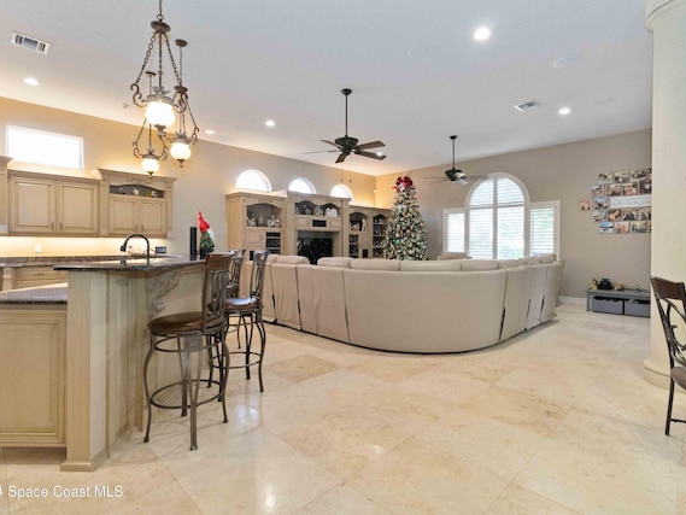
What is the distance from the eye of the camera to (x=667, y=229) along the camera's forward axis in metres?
2.96

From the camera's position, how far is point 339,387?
10.0ft

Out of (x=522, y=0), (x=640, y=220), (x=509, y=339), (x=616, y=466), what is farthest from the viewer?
(x=640, y=220)

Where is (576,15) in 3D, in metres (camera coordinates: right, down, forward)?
(2.16, -2.24, 3.27)

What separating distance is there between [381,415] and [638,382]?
2.39 m

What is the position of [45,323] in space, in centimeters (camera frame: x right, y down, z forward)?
(-162, 36, 195)

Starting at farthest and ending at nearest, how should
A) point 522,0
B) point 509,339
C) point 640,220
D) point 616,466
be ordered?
1. point 640,220
2. point 509,339
3. point 522,0
4. point 616,466

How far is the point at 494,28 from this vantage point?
3.50m

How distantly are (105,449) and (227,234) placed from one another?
19.5 feet

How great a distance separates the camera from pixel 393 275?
3898 millimetres

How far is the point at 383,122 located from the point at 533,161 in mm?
3805

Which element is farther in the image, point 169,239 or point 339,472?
point 169,239

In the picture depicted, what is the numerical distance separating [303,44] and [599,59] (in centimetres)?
339

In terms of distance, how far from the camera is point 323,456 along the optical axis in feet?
6.76

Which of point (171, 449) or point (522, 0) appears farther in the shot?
point (522, 0)

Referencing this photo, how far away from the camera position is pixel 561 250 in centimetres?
744

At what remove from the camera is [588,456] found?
2.05 metres

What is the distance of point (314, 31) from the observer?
11.8 ft

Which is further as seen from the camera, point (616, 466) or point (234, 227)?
point (234, 227)

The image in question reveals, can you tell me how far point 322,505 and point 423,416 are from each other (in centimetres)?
109

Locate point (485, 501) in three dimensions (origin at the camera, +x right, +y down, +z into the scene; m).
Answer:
(0.68, 1.16, 1.69)

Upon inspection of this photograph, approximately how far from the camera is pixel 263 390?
3.00 metres

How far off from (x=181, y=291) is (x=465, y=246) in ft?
24.6
